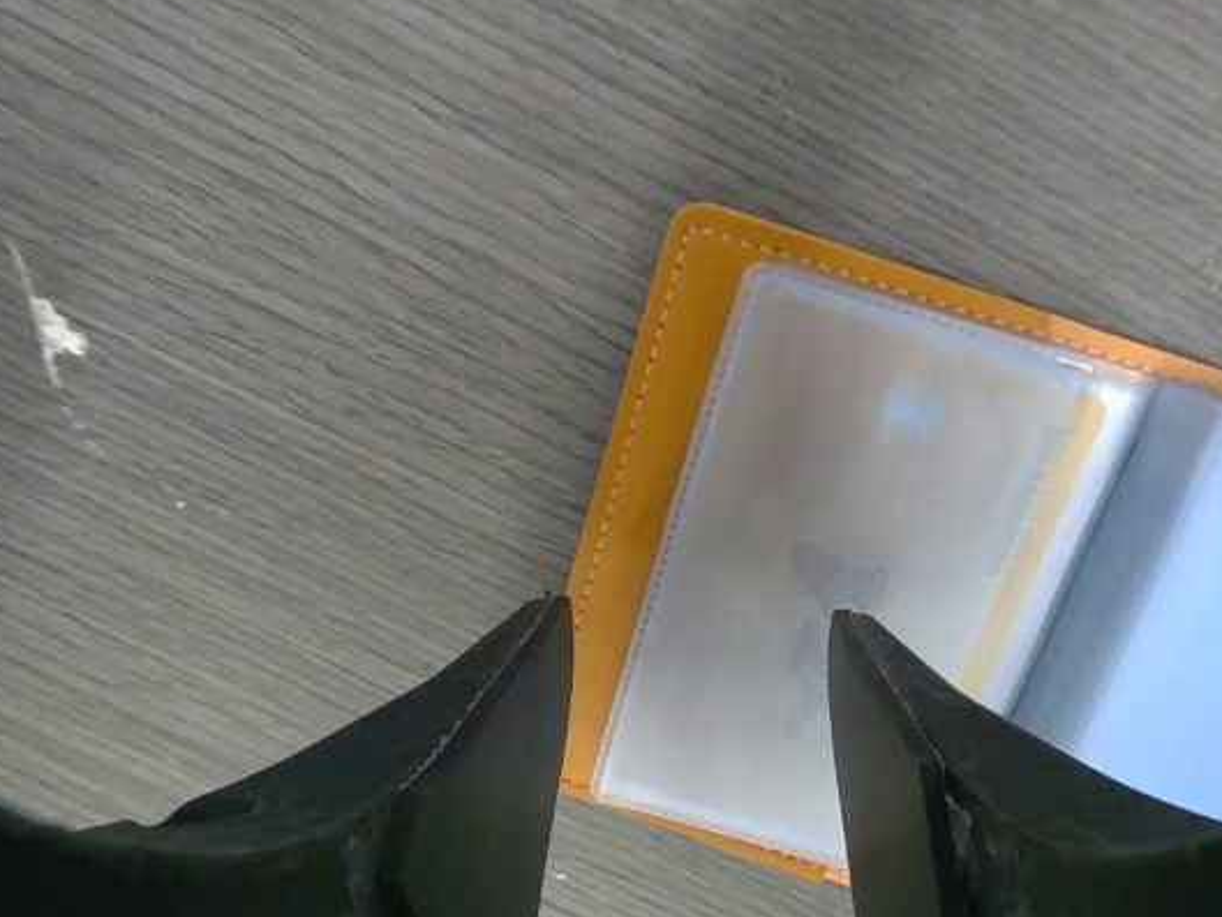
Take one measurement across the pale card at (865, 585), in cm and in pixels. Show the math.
Physical size ≈ 9.5 cm
Opposite edges: (781, 853), (953, 312)
Size in the image = √((953 - 781)² + (853 - 312)²) = 568 px
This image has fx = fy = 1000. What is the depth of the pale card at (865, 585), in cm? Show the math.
Distance from the camera = focal length × physical size / size in the image = 1000 × 9.5 / 568 = 16.7 cm
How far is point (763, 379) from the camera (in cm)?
15.3
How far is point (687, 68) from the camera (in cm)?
14.5
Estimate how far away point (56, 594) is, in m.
0.179
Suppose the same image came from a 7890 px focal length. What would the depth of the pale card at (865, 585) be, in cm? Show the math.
Distance from the camera = focal length × physical size / size in the image = 7890 × 9.5 / 568 = 132.0 cm
